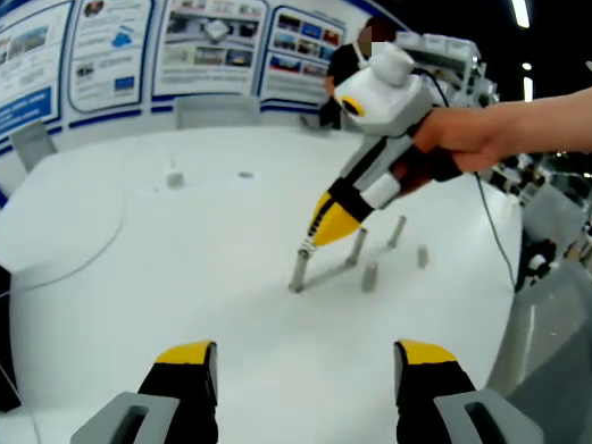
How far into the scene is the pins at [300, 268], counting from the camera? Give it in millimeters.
258 mm
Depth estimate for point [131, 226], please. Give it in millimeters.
322 mm
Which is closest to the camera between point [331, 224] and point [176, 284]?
point [331, 224]
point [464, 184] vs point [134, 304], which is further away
point [464, 184]
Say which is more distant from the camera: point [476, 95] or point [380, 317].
point [476, 95]
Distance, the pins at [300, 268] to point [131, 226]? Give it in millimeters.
280 mm
